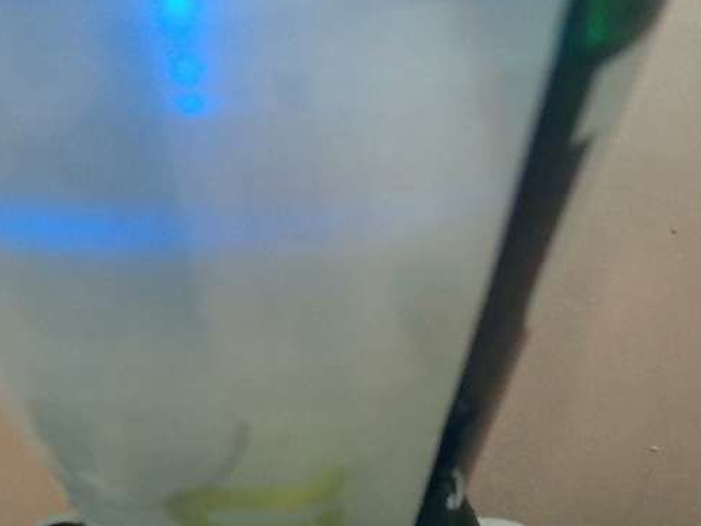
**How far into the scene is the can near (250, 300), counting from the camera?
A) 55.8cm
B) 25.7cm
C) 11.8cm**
C) 11.8cm

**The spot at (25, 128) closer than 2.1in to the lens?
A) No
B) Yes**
A) No

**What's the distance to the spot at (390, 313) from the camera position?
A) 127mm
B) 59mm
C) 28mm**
A) 127mm

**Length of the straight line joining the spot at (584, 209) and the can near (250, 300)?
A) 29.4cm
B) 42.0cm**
A) 29.4cm

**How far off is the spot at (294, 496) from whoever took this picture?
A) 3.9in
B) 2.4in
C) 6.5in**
A) 3.9in

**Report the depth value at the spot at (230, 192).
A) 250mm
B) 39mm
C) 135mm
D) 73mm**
C) 135mm

